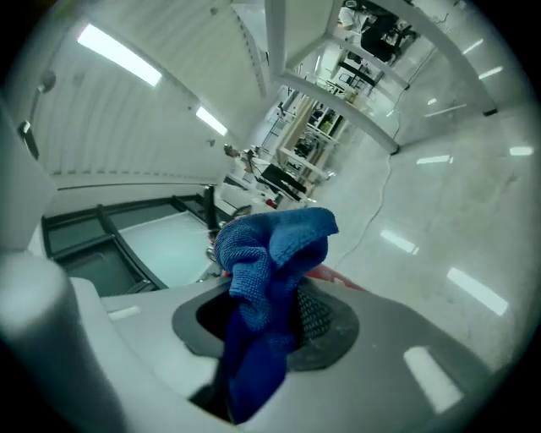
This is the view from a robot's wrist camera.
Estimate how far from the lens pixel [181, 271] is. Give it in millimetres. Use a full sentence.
Measured from the camera, pixel [181, 271] is 1349 millimetres away.
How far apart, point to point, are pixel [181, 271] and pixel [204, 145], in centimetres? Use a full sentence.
From pixel [181, 271] to pixel [204, 145] it is 293.2 centimetres.
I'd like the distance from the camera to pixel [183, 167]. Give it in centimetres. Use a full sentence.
The z-distance from the camera to pixel [183, 167] is 262.7 centimetres.
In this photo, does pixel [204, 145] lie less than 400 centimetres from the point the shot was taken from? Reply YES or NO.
YES.
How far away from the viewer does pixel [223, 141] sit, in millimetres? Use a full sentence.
The camera is separated from pixel [223, 141] by 3418 millimetres.
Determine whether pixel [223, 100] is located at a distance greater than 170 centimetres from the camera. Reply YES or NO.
YES.
